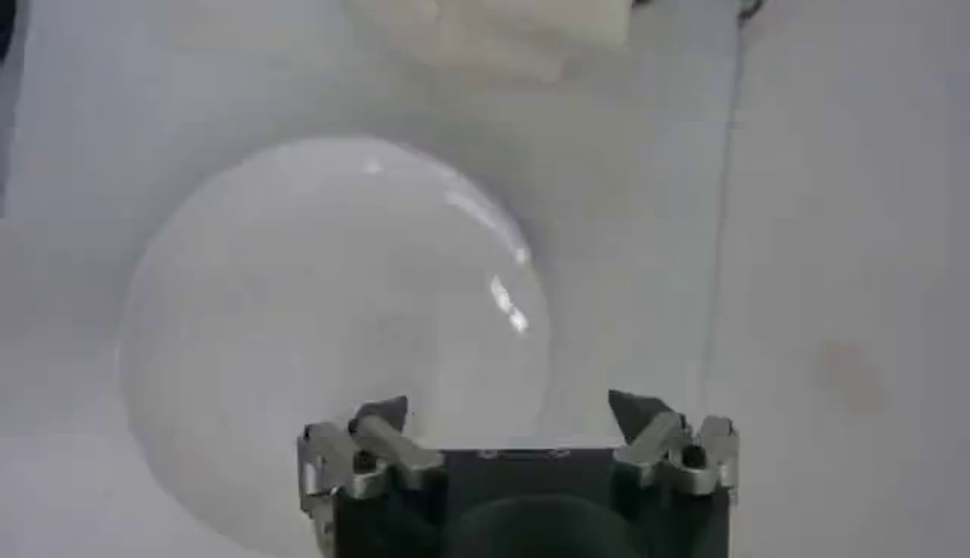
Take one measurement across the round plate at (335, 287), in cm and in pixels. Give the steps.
Actual size ≈ 30.5 cm
Edges: (137, 439), (512, 225)
Apparent size = √((512 - 137)² + (439 - 225)²) = 432 px
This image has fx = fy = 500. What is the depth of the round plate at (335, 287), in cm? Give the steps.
Depth = focal length × actual size / apparent size = 500 × 30.5 / 432 = 35.3 cm
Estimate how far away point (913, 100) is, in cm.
35.8
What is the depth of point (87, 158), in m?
0.327
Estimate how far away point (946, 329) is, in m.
0.319
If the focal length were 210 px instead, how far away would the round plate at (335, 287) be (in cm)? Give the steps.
Depth = focal length × actual size / apparent size = 210 × 30.5 / 432 = 14.8 cm
